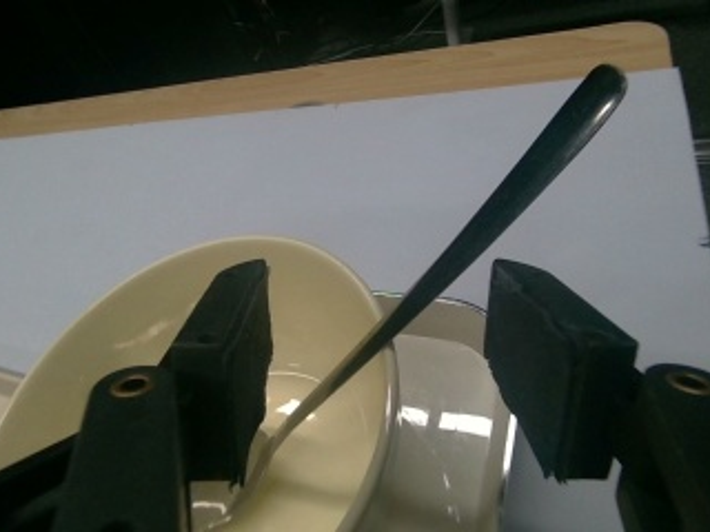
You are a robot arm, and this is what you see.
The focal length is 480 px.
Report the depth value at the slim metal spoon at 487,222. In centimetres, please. 9.9 cm.
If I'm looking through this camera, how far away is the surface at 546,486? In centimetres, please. 15.3 cm.
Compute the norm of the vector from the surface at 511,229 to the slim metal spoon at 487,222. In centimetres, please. 13.2 cm.
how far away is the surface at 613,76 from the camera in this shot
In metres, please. 0.081 m.
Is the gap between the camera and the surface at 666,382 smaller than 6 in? Yes.
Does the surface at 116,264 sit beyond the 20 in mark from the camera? No.
